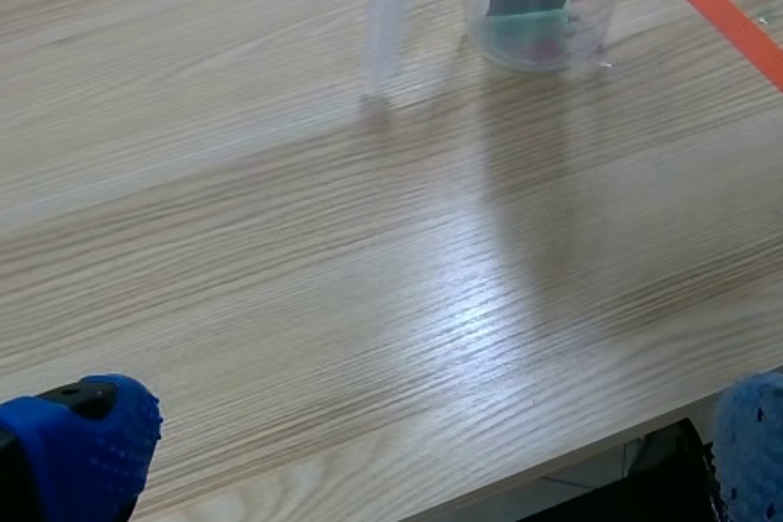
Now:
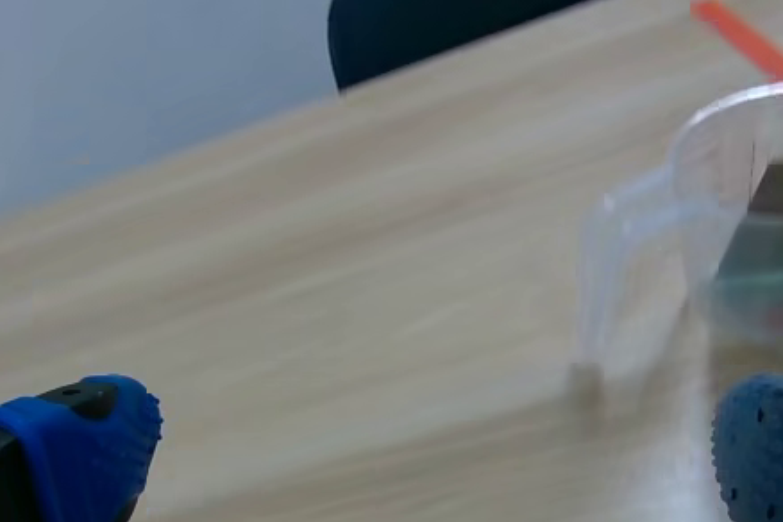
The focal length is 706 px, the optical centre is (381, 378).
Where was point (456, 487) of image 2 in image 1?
[261, 204]
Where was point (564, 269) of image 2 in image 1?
[350, 12]
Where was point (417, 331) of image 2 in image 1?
[206, 70]
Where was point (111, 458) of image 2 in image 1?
on the gripper
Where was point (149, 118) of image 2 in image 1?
out of view
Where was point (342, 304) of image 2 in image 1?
[119, 46]
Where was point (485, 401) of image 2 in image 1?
[282, 130]
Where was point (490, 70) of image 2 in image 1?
out of view
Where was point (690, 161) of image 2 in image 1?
out of view
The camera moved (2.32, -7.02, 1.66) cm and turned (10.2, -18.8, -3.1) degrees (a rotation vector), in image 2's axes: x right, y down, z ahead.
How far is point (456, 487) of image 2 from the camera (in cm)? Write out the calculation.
In image 1: (261, 204)
Lens distortion: small
Without the rotation = (261, 204) rotated by (-10.2, 18.8, 3.1) degrees = (501, 334)
Shift in y = 334 - 487 = -153 px
Pixels from centre = 334 - 378 = -44 px
Depth = (focal length · move down - pixels from centre · move ahead) / shift = (706 · (-7.02) - (-44) · 1.66) / (-153) = (-4956.12 - (-73.04)) / (-153) = -4883.08 / (-153) = 31.9 cm
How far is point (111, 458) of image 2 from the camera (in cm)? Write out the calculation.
In image 1: it moves with the camera, so can't triangulate
Depth by eye ≈ 9.8 cm
